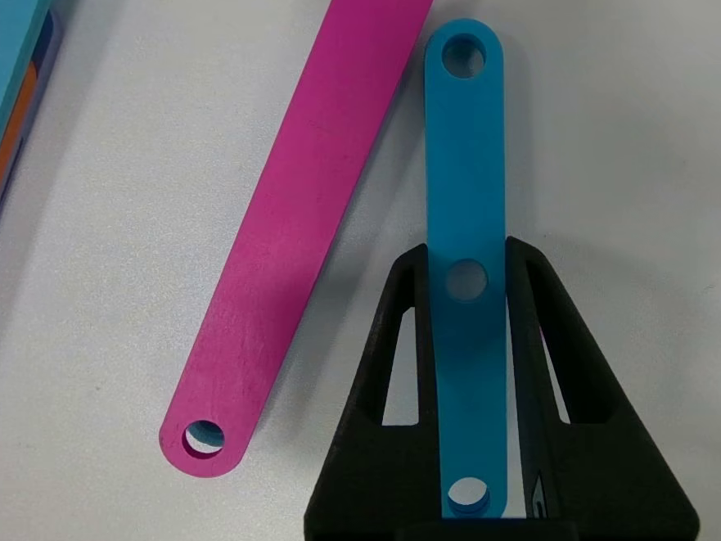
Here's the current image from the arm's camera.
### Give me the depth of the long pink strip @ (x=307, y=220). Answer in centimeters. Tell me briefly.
Relative to the camera, the long pink strip @ (x=307, y=220) sits at a depth of 12.0 centimeters.

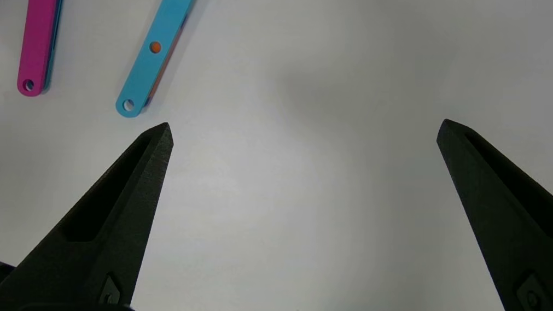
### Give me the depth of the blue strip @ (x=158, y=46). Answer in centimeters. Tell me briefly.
Relative to the camera, the blue strip @ (x=158, y=46) sits at a depth of 27.9 centimeters.

